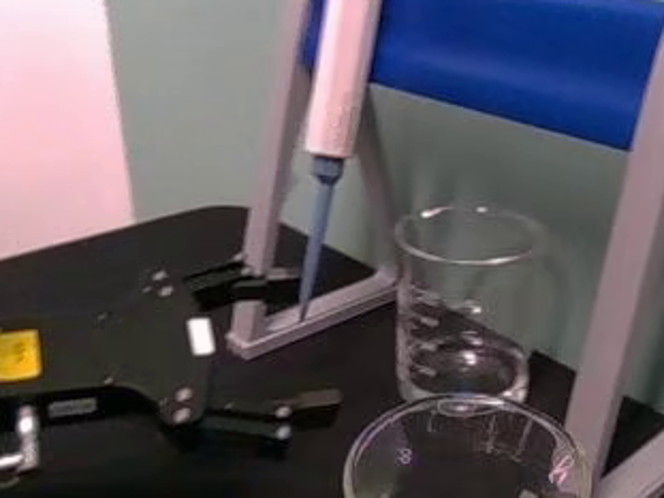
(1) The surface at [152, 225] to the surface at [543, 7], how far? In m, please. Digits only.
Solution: 0.501
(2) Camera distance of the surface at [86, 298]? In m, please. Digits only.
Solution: 0.695
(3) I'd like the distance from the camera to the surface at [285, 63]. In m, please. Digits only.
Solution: 0.548
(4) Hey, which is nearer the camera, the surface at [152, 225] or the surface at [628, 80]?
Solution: surface at [628, 80]
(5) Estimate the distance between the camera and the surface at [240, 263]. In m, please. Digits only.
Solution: 0.423
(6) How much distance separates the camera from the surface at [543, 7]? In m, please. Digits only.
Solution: 0.409
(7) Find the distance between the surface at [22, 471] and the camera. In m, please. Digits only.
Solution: 0.333
